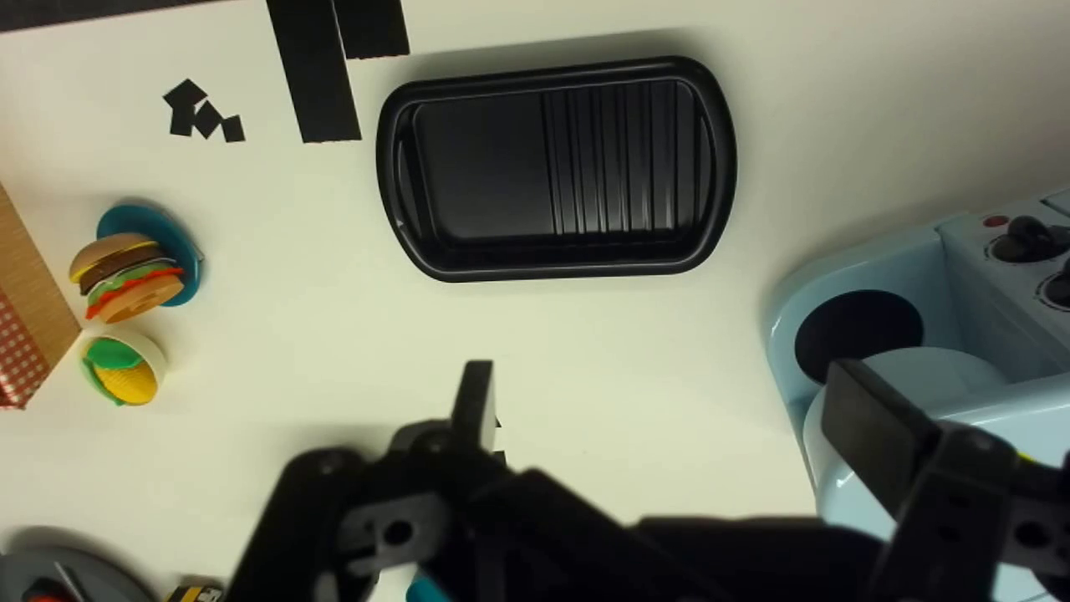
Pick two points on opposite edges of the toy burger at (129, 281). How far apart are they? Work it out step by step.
Real size ≈ 6.9 cm
Edge pixels: (111, 236), (142, 313)
Size in pixels = √((142 - 111)² + (313 - 236)²) = 83 px
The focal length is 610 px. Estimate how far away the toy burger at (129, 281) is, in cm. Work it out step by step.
Depth = focal length × real size / size in pixels = 610 × 6.9 / 83 = 50.7 cm
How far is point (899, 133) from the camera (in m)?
0.418
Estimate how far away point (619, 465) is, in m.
0.593
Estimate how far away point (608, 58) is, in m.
0.427
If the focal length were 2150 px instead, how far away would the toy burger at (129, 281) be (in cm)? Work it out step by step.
Depth = focal length × real size / size in pixels = 2150 × 6.9 / 83 = 178.7 cm
